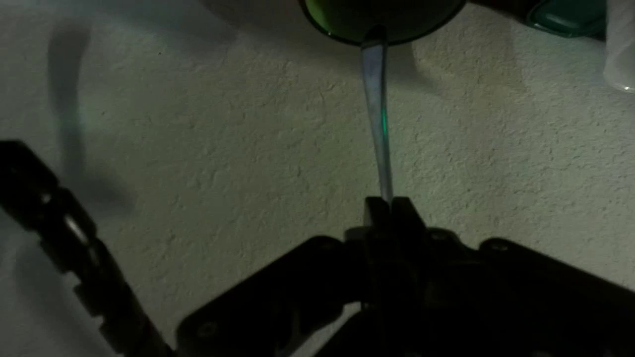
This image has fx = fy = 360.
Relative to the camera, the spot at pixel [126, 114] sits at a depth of nine inches.
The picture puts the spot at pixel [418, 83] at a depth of twelve inches.
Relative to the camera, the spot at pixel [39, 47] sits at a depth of eight inches.
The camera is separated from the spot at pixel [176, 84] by nine inches.
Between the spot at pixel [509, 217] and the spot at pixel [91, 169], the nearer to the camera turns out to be the spot at pixel [91, 169].
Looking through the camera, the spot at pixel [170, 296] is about eight inches away.
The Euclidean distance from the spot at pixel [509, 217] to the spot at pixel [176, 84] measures eleven inches.
